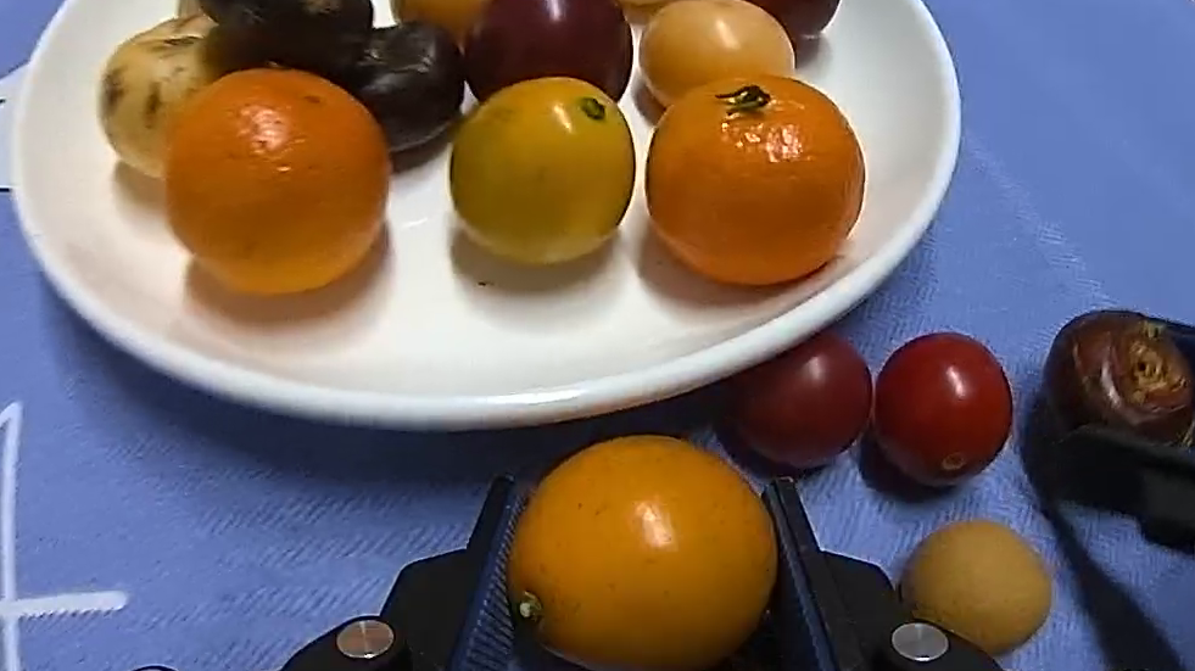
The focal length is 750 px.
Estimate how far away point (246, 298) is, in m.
0.141
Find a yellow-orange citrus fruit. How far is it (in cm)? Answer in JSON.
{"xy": [643, 559], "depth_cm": 9.2}
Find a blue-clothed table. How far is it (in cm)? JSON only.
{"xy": [1070, 115], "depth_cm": 24.4}
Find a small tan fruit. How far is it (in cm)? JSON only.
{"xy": [978, 586], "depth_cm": 11.3}
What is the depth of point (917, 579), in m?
0.119
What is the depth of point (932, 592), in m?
0.116
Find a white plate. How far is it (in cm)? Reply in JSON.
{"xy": [448, 346], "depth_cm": 14.5}
